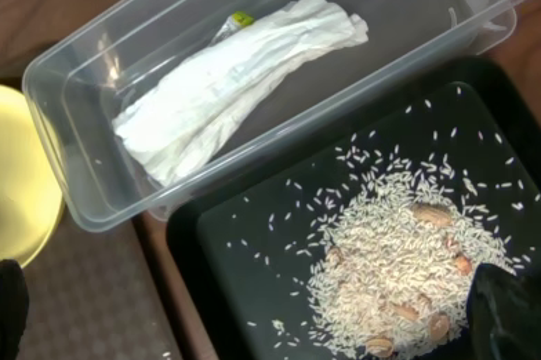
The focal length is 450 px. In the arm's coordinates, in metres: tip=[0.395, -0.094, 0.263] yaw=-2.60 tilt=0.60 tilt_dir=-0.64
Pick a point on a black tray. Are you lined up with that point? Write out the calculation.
Black tray: at (240, 287)
Spot straight below the gripper: (330, 224)
Offset right in the picture ≈ -0.073 m
Offset up in the picture ≈ -0.052 m
Picture right, in the arm's axes = (cos(yaw), sin(yaw)) = (cos(-2.60), sin(-2.60)) = (-0.857, -0.516)
Picture up, in the arm's axes = (-sin(yaw), cos(yaw)) = (0.516, -0.857)
Move = offset right × picture right + offset up × picture up = -0.073 × (-0.857, -0.516) + (-0.052) × (0.516, -0.857) = (0.036, 0.082) m
New position = tip + move = (0.395, -0.094) + (0.036, 0.082) = (0.431, -0.012) m
Length of the move = √(0.036² + 0.082²) = 0.090 m
Lined up (within 0.02 m)? 0.090 ≥ 0.02, so no
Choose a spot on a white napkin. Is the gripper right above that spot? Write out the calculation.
White napkin: at (177, 126)
Spot straight below the gripper: (330, 224)
Offset right in the picture ≈ -0.113 m
Offset up in the picture ≈ 0.076 m
Picture right, in the arm's axes = (cos(yaw), sin(yaw)) = (cos(-2.60), sin(-2.60)) = (-0.857, -0.516)
Picture up, in the arm's axes = (-sin(yaw), cos(yaw)) = (0.516, -0.857)
Move = offset right × picture right + offset up × picture up = -0.113 × (-0.857, -0.516) + 0.076 × (0.516, -0.857) = (0.136, -0.007) m
New position = tip + move = (0.395, -0.094) + (0.136, -0.007) = (0.531, -0.101) m
Length of the move = √(0.136² + (-0.007)²) = 0.136 m
Lined up (within 0.02 m)? 0.136 ≥ 0.02, so no
